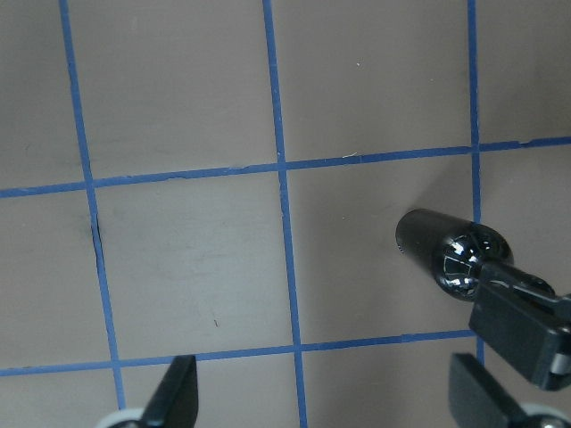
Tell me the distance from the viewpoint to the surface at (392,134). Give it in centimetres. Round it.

51 cm

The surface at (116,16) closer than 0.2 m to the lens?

no

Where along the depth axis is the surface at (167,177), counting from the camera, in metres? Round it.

0.51 m

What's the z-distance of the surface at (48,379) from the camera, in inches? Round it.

22 in

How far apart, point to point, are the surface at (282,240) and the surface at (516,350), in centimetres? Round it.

35 cm

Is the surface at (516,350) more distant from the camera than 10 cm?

yes

